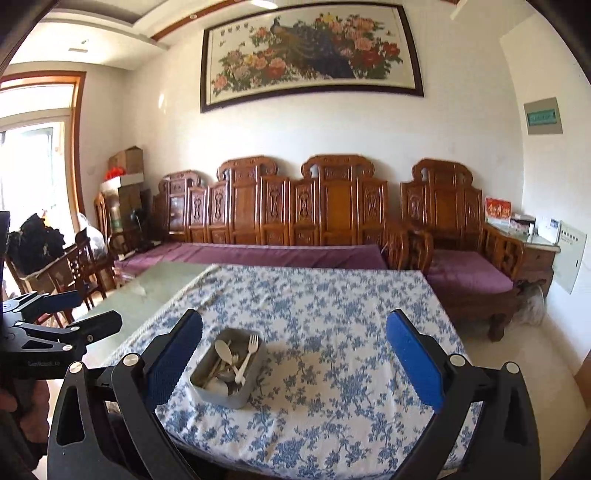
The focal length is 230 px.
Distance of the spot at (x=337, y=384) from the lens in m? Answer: Roughly 0.43 m from the viewpoint.
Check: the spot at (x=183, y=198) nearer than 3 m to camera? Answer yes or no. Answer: Yes
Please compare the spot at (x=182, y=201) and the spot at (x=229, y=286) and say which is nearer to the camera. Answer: The spot at (x=229, y=286), I think.
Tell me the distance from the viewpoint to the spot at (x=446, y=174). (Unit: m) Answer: Approximately 1.32 m.
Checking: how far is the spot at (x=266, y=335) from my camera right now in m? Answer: Somewhere near 0.60 m.
